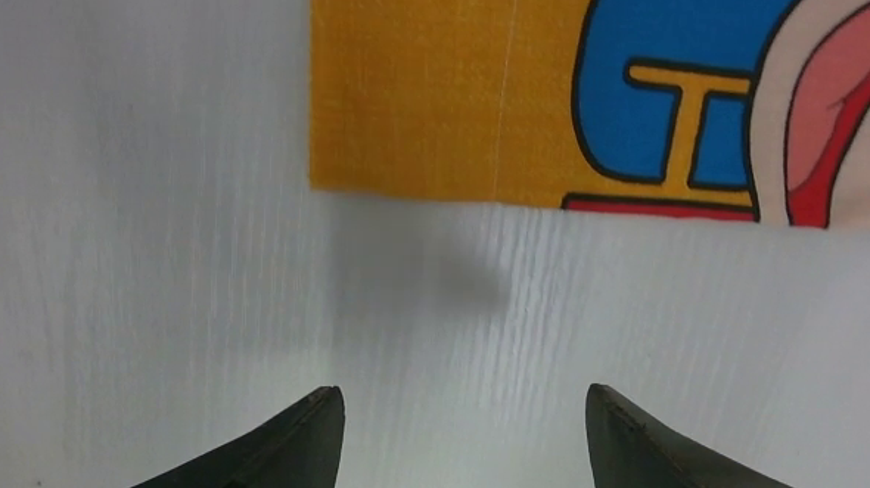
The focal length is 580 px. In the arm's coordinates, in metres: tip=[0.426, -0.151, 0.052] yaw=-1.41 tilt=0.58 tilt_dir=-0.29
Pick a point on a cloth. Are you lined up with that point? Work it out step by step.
Cloth: at (724, 96)
Where the gripper would land: (439, 363)
Offset right in the image ~ 0.082 m
Offset up in the image ~ 0.074 m
Image right, in the arm's axes = (cos(yaw), sin(yaw)) = (cos(-1.41), sin(-1.41)) = (0.160, -0.987)
Image up, in the arm's axes = (-sin(yaw), cos(yaw)) = (0.987, 0.160)
Move = offset right * image right + offset up * image up = 0.082 * (0.160, -0.987) + 0.074 * (0.987, 0.160) = (0.086, -0.069) m
Target = tip + move = (0.426, -0.151) + (0.086, -0.069) = (0.512, -0.220) m
Length of the move = sqrt(0.086**2 + (-0.069)**2) = 0.110 m
Lined up (within 0.02 m)? 0.110 >= 0.02, so no
